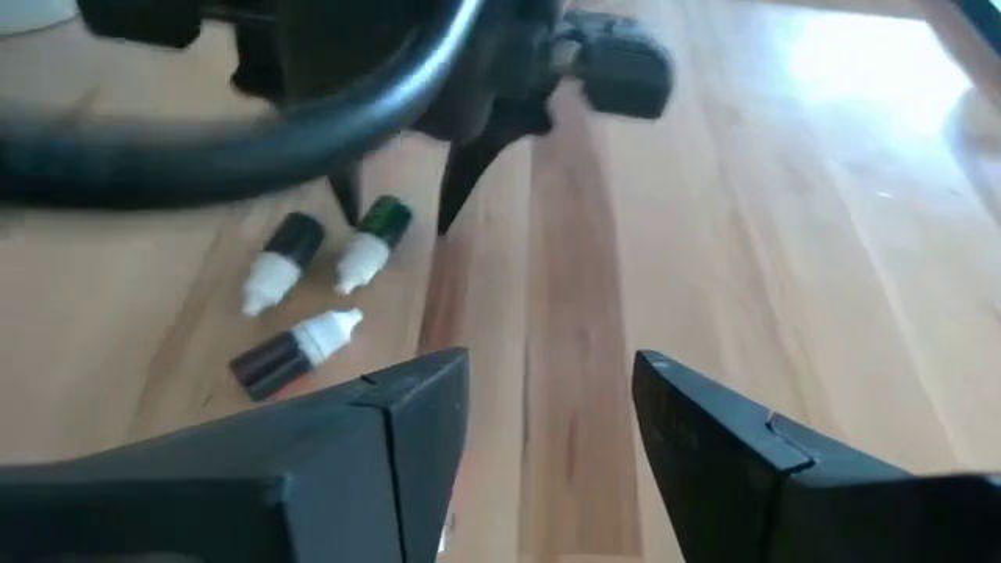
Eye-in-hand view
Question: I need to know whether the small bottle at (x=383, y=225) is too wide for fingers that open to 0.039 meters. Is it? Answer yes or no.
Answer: No.

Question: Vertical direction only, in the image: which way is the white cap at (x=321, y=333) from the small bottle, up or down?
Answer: Down.

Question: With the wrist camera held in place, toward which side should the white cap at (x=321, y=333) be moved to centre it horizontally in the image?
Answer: Right.

